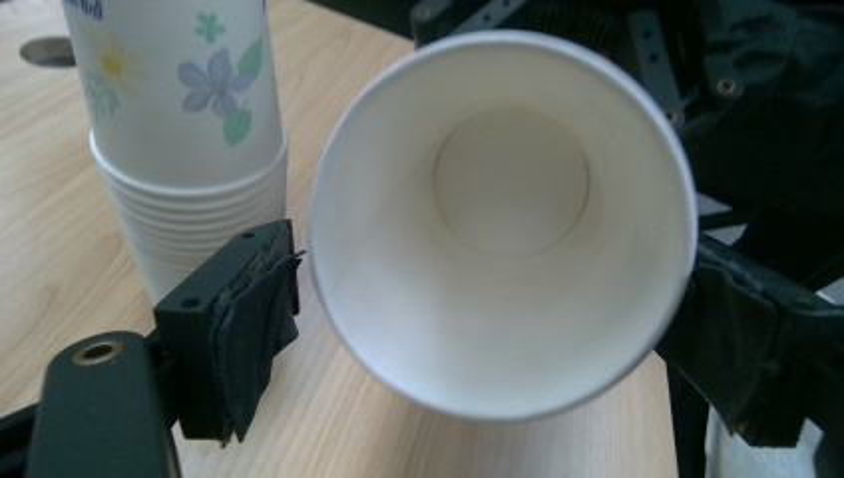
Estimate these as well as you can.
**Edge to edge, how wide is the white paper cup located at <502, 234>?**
About 74 mm, judging by the image.

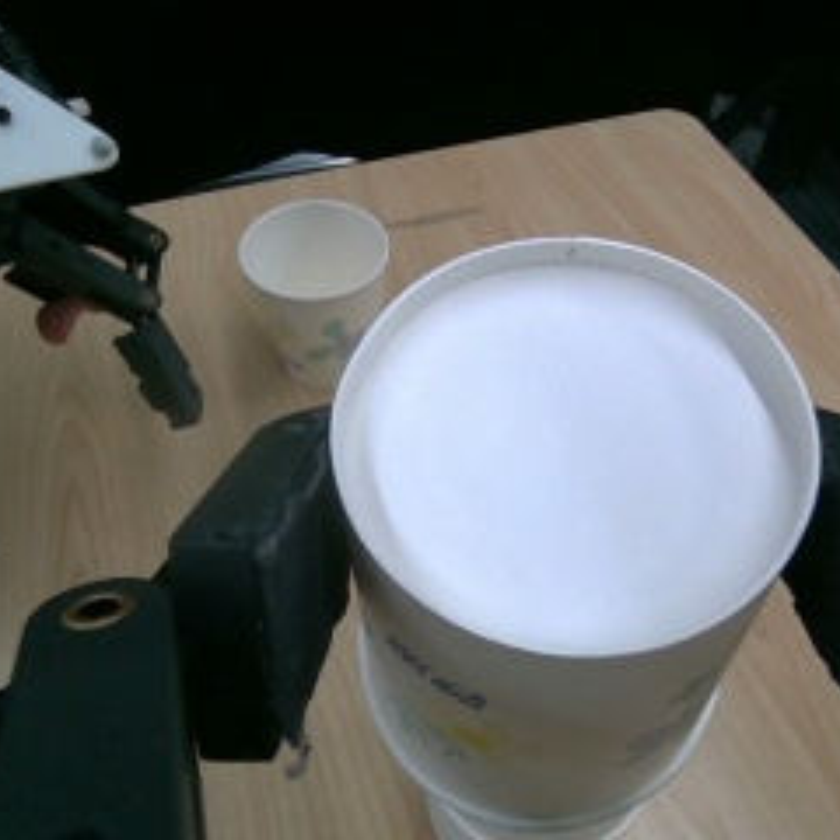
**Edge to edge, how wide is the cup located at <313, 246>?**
About 59 mm, judging by the image.

